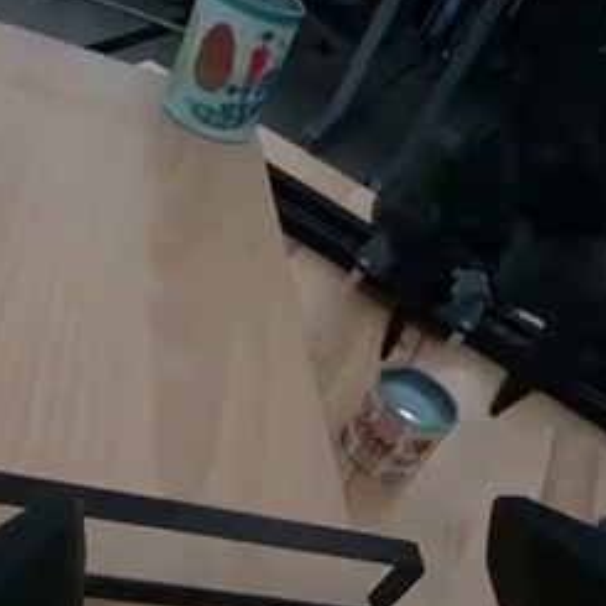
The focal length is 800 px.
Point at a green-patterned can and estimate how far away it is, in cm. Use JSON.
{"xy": [248, 16], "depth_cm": 46.0}
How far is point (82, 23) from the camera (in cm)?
314.5
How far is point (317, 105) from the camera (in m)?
3.201
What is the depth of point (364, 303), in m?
0.729
